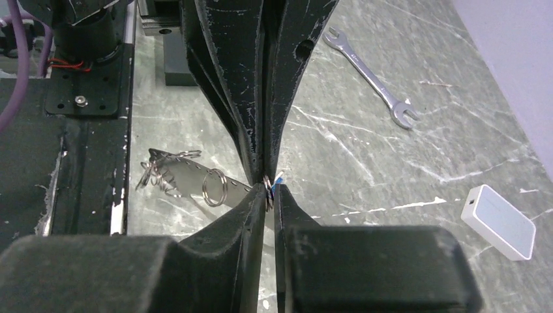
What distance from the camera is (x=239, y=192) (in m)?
0.339

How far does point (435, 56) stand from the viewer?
58.1 cm

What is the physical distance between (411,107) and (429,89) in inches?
3.03

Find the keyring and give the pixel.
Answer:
(205, 187)

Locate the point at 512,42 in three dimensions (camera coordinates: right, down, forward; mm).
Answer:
(481, -236, 583)

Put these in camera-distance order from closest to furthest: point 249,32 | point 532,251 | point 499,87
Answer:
point 249,32 → point 532,251 → point 499,87

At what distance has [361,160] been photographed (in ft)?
1.348

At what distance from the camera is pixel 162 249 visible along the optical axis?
32 mm

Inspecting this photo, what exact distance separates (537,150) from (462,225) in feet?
0.933

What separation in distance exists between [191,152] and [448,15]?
2.248 feet

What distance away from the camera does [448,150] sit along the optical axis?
18.67 inches

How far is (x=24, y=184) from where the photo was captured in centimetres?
27.3

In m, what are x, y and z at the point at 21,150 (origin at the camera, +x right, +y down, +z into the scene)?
(-0.264, -0.005, 0.284)

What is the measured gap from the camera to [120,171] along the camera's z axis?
30.7 centimetres

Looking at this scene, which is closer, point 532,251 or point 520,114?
point 532,251

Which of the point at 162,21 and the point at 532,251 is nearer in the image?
the point at 162,21

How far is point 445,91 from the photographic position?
21.26 inches

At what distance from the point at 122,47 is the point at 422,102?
0.484 m
